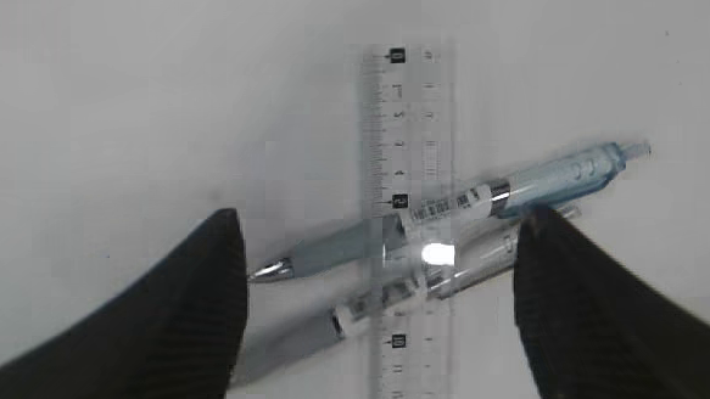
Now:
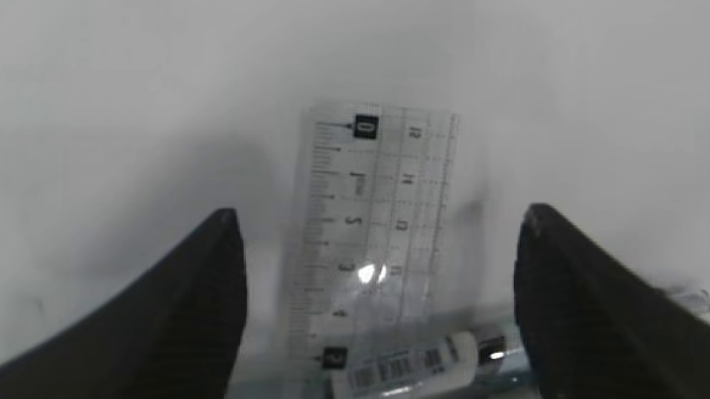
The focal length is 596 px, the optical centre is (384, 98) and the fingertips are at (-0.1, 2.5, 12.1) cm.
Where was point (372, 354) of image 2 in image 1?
[423, 199]
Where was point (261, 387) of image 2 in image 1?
[356, 229]
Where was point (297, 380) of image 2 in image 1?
[379, 216]
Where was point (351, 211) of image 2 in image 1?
[397, 109]
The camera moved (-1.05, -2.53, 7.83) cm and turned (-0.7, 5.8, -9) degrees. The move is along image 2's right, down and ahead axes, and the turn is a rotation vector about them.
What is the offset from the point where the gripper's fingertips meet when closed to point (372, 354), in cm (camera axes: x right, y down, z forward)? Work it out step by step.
Match in image 1: (423, 199)
Lens distortion: small
With the camera's turn undone = (423, 199) rotated by (0.7, -5.8, 9) degrees = (347, 192)
Shift in y = 192 − 354 = -162 px
Pixels from centre = 192 − 98 = 94 px
Depth = (focal length × move down − pixels from centre × move ahead) / shift = (596 × (-2.53) − 94 × 7.83) / (-162) = (-1507.88 − 736.02) / (-162) = -2243.9 / (-162) = 13.9 cm
Right of the camera = (x − centre x) × depth / focal length = (372 − 384) × 13.9 / 596 = -0.3 cm
Down from the camera = (y − centre y) × depth / focal length = (354 − 98) × 13.9 / 596 = 6.0 cm
From the fingertips = (right, down, depth) − fingertips = (-0.3, 6.0, 13.9) − (-0.1, 2.5, 12.1) = (-0.2, 3.5, 1.8) cm
Between the fingers? no
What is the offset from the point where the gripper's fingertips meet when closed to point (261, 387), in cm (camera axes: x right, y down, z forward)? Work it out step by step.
Match in image 1: (356, 229)
Lens distortion: small
With the camera's turn undone = (356, 229) rotated by (0.7, -5.8, 9) degrees = (276, 212)
Shift in y = 212 − 387 = -175 px
Pixels from centre = 212 − 98 = 114 px
Depth = (focal length × move down − pixels from centre × move ahead) / shift = (596 × (-2.53) − 114 × 7.83) / (-175) = (-1507.88 − 892.62) / (-175) = -2400.5 / (-175) = 13.7 cm
Right of the camera = (x − centre x) × depth / focal length = (261 − 384) × 13.7 / 596 = -2.8 cm
Down from the camera = (y − centre y) × depth / focal length = (387 − 98) × 13.7 / 596 = 6.6 cm
From the fingertips = (right, down, depth) − fingertips = (-2.8, 6.6, 13.7) − (-0.1, 2.5, 12.1) = (-2.7, 4.1, 1.6) cm
Between the fingers? no
